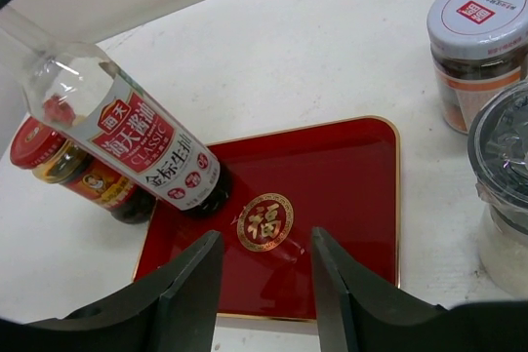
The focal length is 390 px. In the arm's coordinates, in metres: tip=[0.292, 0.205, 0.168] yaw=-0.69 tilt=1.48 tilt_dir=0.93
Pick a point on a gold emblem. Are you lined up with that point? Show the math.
Gold emblem: at (264, 222)
Spot straight below the gripper: (373, 325)
Gap right in the picture ~ -0.081 m
Gap up in the picture ~ 0.097 m
Picture right, in the arm's axes = (cos(yaw), sin(yaw)) = (cos(-0.69), sin(-0.69)) = (0.771, -0.637)
Picture up, in the arm's axes = (-sin(yaw), cos(yaw)) = (0.637, 0.771)
Move = gap right * picture right + gap up * picture up = -0.081 * (0.771, -0.637) + 0.097 * (0.637, 0.771) = (-0.001, 0.126) m
New position = tip + move = (0.292, 0.205) + (-0.001, 0.126) = (0.291, 0.331) m
Distance to move = sqrt((-0.001)**2 + 0.126**2) = 0.126 m
Lined up (within 0.02 m)? 0.126 >= 0.02, so no
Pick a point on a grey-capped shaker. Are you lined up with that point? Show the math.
Grey-capped shaker: at (485, 33)
Spot straight below the gripper: (373, 325)
Gap right in the picture ~ 0.111 m
Gap up in the picture ~ 0.123 m
Picture right, in the arm's axes = (cos(yaw), sin(yaw)) = (cos(-0.69), sin(-0.69)) = (0.771, -0.637)
Picture up, in the arm's axes = (-sin(yaw), cos(yaw)) = (0.637, 0.771)
Move = gap right * picture right + gap up * picture up = 0.111 * (0.771, -0.637) + 0.123 * (0.637, 0.771) = (0.164, 0.024) m
New position = tip + move = (0.292, 0.205) + (0.164, 0.024) = (0.456, 0.229) m
Distance to move = sqrt(0.164**2 + 0.024**2) = 0.166 m
Lined up (within 0.02 m)? 0.166 >= 0.02, so no
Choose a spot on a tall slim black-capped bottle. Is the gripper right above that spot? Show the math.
Tall slim black-capped bottle: at (131, 136)
Spot straight below the gripper: (373, 325)
Gap right in the picture ~ -0.121 m
Gap up in the picture ~ 0.117 m
Picture right, in the arm's axes = (cos(yaw), sin(yaw)) = (cos(-0.69), sin(-0.69)) = (0.771, -0.637)
Picture up, in the arm's axes = (-sin(yaw), cos(yaw)) = (0.637, 0.771)
Move = gap right * picture right + gap up * picture up = -0.121 * (0.771, -0.637) + 0.117 * (0.637, 0.771) = (-0.019, 0.167) m
New position = tip + move = (0.292, 0.205) + (-0.019, 0.167) = (0.273, 0.372) m
Distance to move = sqrt((-0.019)**2 + 0.167**2) = 0.168 m
Lined up (within 0.02 m)? 0.168 >= 0.02, so no
